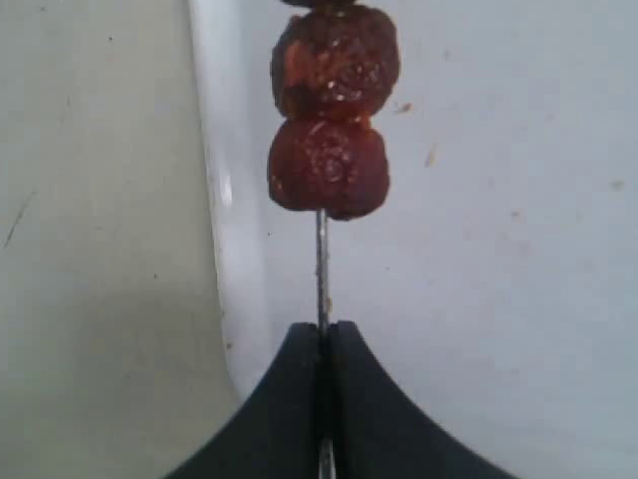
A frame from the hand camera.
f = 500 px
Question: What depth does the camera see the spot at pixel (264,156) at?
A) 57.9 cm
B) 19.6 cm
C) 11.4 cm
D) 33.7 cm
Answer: B) 19.6 cm

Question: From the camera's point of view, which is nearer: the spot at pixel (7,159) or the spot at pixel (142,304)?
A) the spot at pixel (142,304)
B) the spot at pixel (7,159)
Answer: A) the spot at pixel (142,304)

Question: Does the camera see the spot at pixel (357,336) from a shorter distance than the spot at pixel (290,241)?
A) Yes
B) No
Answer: A) Yes

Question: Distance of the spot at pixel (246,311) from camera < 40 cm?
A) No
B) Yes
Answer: B) Yes

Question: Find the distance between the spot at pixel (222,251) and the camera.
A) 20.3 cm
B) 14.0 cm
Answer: A) 20.3 cm

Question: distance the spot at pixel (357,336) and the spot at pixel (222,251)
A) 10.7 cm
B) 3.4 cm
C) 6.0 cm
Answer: A) 10.7 cm

